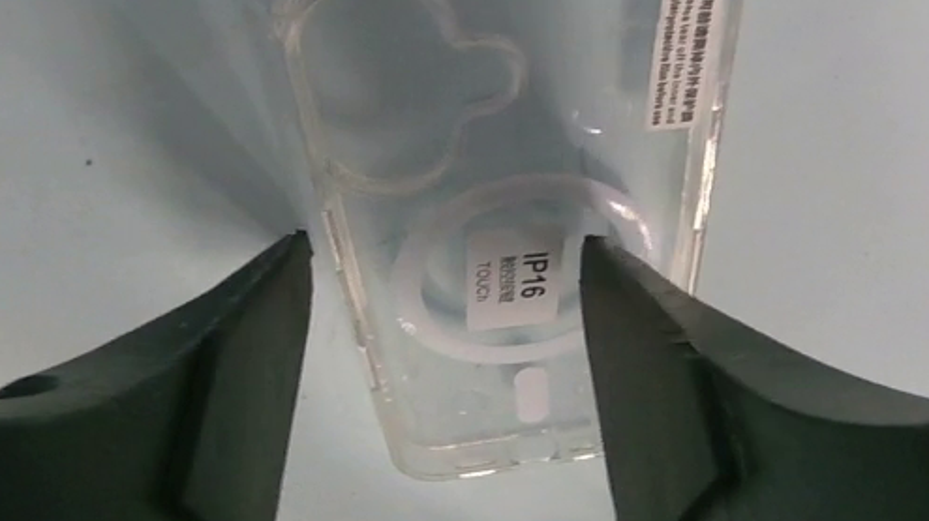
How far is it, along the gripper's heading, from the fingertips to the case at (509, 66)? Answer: 1.5 centimeters
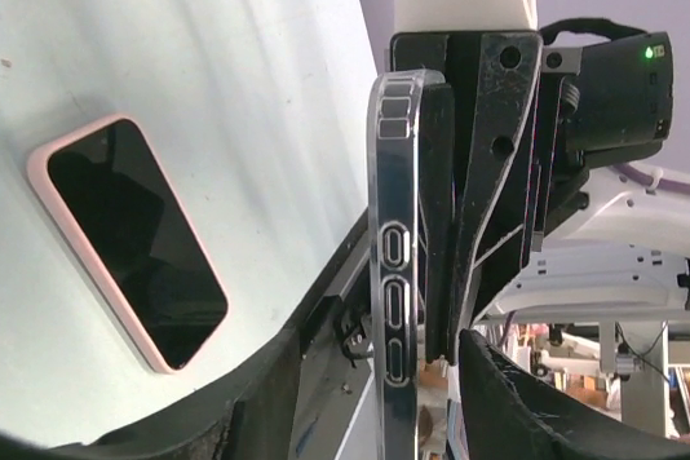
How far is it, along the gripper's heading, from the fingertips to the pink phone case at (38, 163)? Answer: 11.7 centimeters
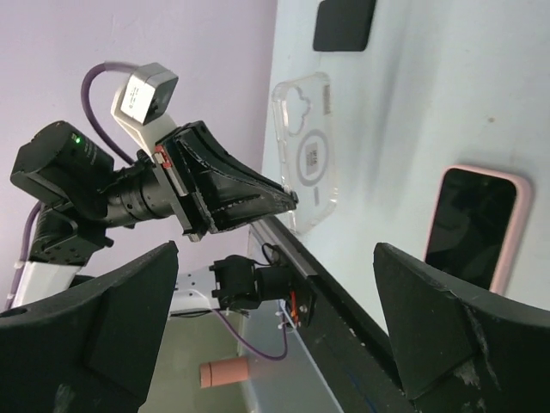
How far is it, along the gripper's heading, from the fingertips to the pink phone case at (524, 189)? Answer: 7.5 centimeters
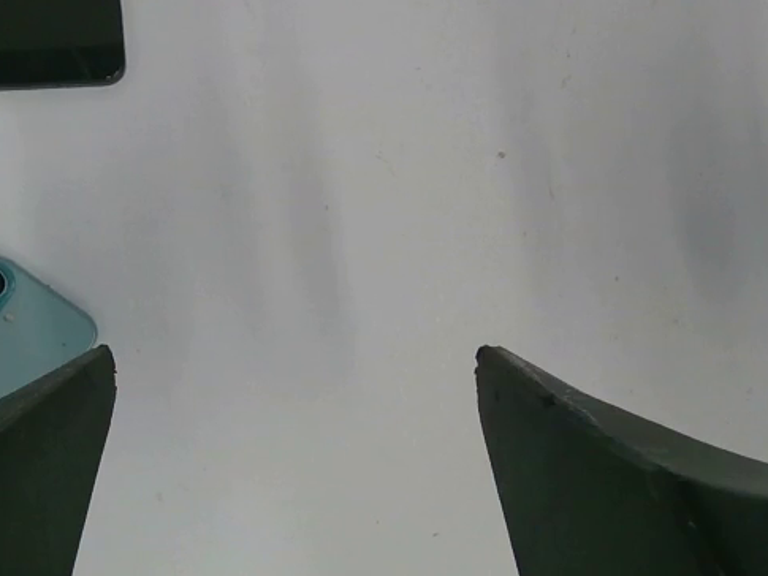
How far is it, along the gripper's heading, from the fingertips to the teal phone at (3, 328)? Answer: 10.2 centimeters
